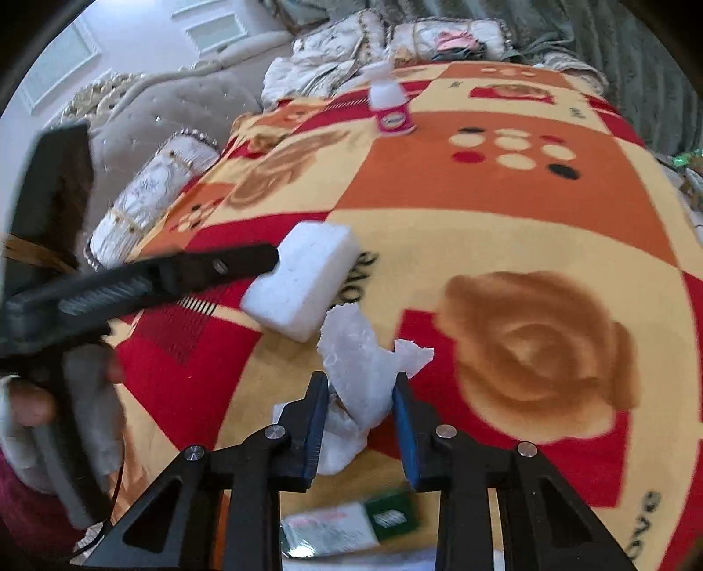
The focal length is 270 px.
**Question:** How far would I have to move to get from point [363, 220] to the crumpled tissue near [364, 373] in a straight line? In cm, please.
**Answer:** 16.0

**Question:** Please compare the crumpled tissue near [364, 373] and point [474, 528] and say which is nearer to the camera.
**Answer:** point [474, 528]

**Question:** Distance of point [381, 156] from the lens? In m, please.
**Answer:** 0.275

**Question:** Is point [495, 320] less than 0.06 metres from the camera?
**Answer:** No.

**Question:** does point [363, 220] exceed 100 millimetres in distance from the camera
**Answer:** Yes.

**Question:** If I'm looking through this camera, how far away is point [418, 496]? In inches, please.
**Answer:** 4.3

